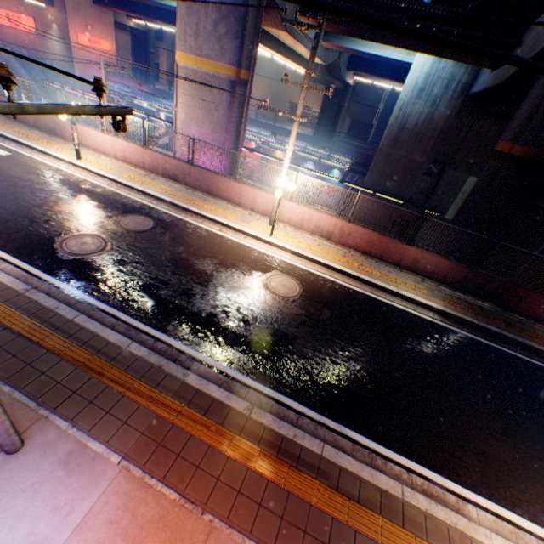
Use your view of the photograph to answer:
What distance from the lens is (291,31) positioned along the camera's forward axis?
521 inches

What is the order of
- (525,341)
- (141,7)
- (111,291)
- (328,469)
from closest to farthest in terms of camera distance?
1. (328,469)
2. (111,291)
3. (525,341)
4. (141,7)

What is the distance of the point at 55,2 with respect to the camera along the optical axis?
30.6m

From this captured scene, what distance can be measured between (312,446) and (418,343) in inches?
192

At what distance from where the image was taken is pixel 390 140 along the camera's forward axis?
1866 cm

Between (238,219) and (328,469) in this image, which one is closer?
(328,469)

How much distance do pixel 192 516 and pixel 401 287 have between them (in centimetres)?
894

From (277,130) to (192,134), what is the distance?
857 inches

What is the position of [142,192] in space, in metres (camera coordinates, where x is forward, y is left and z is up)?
(11.72, 5.58, 3.42)

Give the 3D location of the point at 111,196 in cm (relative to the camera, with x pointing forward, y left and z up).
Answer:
(1097, 646, 303)

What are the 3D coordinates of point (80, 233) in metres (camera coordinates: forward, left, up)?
(8.49, 5.98, 1.21)

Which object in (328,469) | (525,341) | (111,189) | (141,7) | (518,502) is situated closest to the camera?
(328,469)

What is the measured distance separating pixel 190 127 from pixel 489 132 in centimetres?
1763

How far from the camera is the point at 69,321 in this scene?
220 inches

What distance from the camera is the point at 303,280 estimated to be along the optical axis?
923 cm

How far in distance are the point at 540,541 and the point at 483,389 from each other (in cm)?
306

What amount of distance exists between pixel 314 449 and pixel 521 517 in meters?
3.82

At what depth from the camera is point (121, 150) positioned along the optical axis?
1351cm

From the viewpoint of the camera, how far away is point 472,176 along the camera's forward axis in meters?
17.9

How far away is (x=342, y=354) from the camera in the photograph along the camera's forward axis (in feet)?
22.5

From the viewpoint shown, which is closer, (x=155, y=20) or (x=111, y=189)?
(x=111, y=189)

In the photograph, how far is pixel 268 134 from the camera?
26.3 meters
